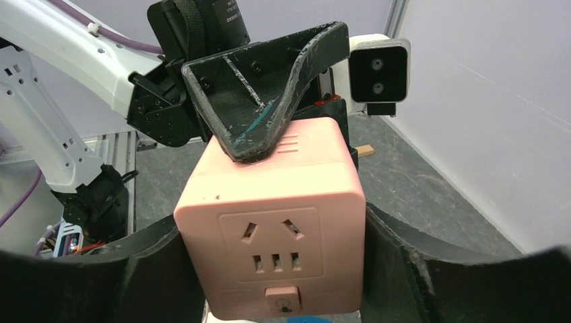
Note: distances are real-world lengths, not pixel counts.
distance between point (239,232) and point (304,225): 0.020 meters.
point (361,23) to point (271,175) dist: 0.811 meters.
point-to-point distance point (198,191)–point (291,198): 0.030 meters.
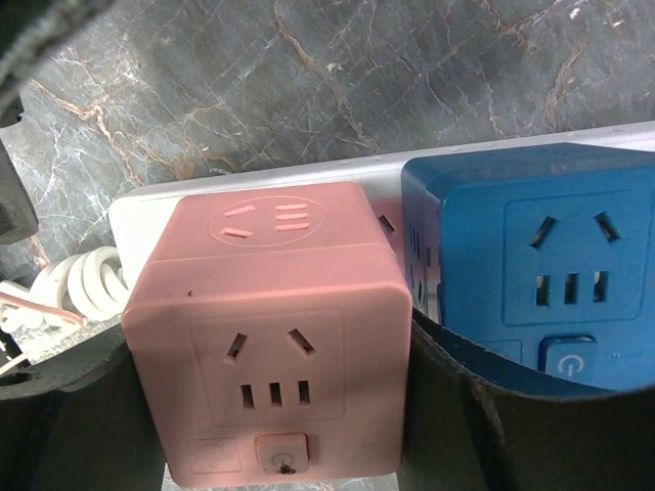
distance between point (445,253) and point (75,134): 0.172 meters.
point (481,410) to point (628,367) dist: 0.070 meters.
point-to-point distance point (353,38)–point (234,209): 0.095 meters.
